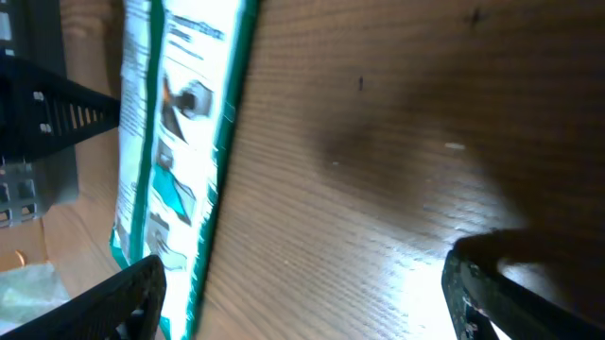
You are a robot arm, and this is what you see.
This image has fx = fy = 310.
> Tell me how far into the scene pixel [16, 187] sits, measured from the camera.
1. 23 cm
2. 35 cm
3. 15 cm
2.
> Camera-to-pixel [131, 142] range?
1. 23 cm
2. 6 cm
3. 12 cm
1.
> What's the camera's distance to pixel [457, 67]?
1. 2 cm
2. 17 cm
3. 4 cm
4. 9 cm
4.
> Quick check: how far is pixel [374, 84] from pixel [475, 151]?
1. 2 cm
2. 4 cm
2.
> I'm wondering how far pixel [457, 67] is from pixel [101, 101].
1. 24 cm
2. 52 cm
1.
